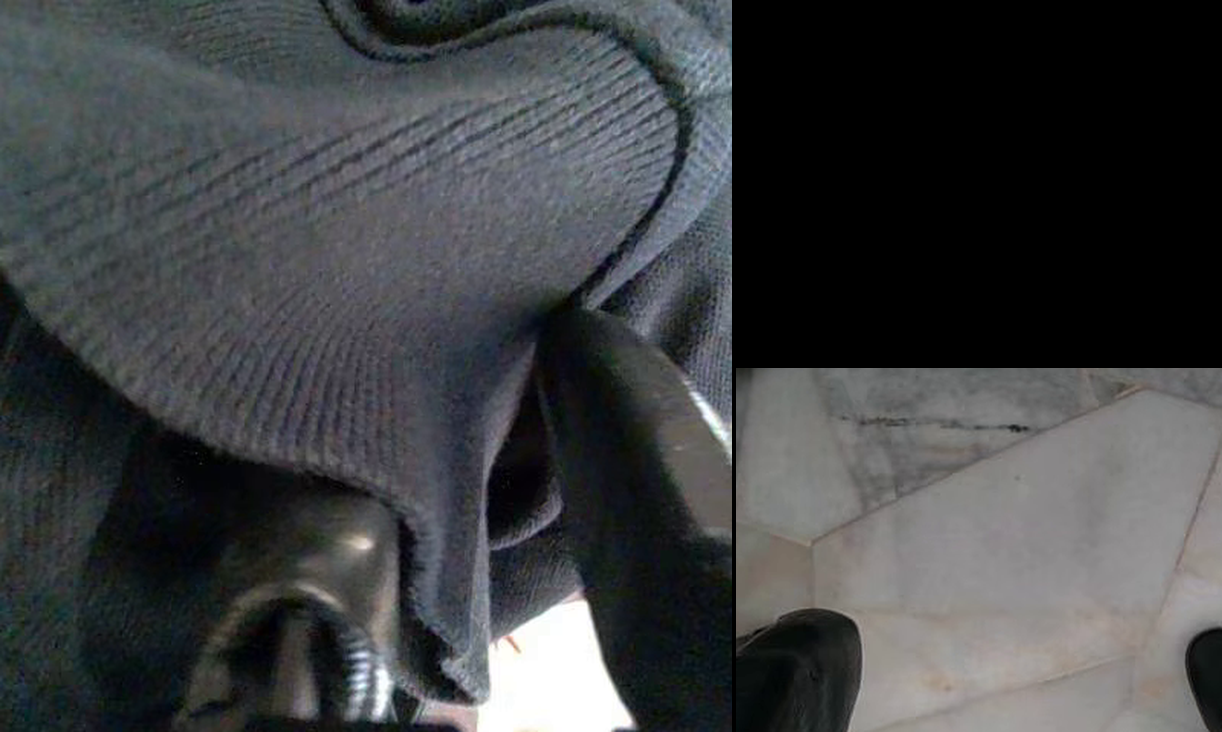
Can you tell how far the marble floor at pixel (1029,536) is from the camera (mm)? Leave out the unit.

666

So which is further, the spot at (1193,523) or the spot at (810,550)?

spot at (810,550)

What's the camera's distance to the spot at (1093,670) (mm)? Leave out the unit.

638

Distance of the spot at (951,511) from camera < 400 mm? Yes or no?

no

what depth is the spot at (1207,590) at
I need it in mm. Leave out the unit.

611

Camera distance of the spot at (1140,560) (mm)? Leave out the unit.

631

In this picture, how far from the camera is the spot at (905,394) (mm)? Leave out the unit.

715

